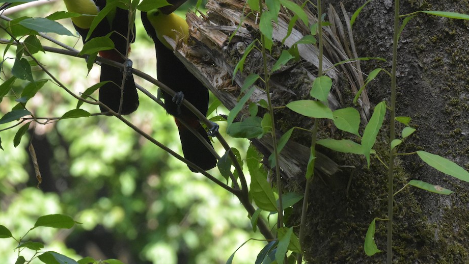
What's the distance between the splintered wood at column 285, row 80 and the pointed leaf at column 446, row 166 (m)? Round it. -> Looks like 0.4 meters.
The pointed leaf at column 446, row 166 or point column 220, row 51, farther from camera? -> Farther: point column 220, row 51
What's the camera depth reading for the splintered wood (m)? Round it. -> 1.6 meters from the camera.
Depth of point column 448, row 113 from the viewer (m)? Round it. -> 1.6 meters, roughly.
distance from camera to point column 378, row 188 (m)? Round it. -> Depth: 1.6 meters.
If I'm looking through this camera, how far away is point column 312, row 235 (m)? Round it. -> Estimated at 1.6 meters.
